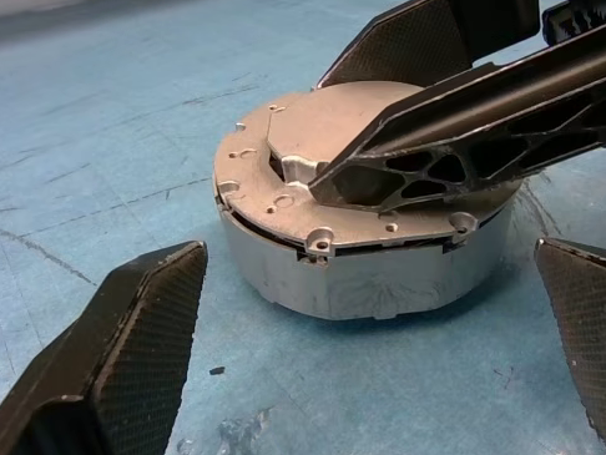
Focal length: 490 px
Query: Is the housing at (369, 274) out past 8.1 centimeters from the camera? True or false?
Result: True
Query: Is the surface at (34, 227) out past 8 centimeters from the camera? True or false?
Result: True
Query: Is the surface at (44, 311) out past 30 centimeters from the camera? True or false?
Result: False
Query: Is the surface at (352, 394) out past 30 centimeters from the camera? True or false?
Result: False
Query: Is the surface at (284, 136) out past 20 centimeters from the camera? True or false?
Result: False
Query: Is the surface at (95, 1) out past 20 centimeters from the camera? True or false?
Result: True
